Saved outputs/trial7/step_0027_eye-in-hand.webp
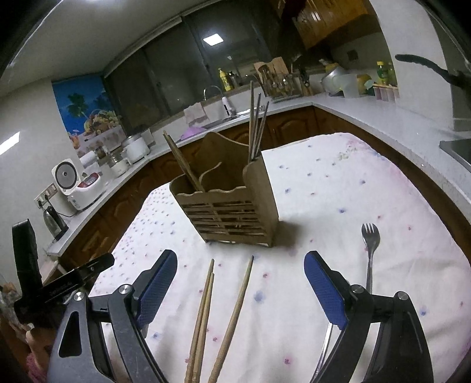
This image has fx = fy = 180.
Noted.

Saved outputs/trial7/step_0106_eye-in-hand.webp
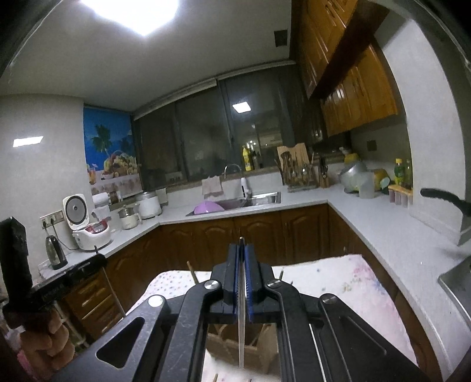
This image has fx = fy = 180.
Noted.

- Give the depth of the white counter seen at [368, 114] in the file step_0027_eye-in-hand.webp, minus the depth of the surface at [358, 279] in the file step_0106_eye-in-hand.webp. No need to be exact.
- 81 millimetres.
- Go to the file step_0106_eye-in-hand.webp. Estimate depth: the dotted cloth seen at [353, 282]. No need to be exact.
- Approximately 414 millimetres.
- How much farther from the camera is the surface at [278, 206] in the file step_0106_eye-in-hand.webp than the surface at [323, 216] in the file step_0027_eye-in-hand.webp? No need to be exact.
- 980 millimetres.
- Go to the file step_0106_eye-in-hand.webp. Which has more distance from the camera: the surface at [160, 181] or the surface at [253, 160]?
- The surface at [160, 181].
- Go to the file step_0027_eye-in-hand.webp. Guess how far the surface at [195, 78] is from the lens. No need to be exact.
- Approximately 1615 millimetres.
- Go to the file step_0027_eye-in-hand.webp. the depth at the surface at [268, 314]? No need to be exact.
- Approximately 192 millimetres.
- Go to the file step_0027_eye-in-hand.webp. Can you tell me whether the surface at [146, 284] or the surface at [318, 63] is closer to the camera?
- The surface at [146, 284].
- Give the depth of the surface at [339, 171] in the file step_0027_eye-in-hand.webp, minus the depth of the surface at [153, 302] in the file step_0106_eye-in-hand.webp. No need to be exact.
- 306 millimetres.
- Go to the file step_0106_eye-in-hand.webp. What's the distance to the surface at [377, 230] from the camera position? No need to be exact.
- Approximately 556 millimetres.
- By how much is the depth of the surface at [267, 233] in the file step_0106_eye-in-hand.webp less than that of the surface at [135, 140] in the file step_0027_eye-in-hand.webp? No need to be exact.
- 227 millimetres.
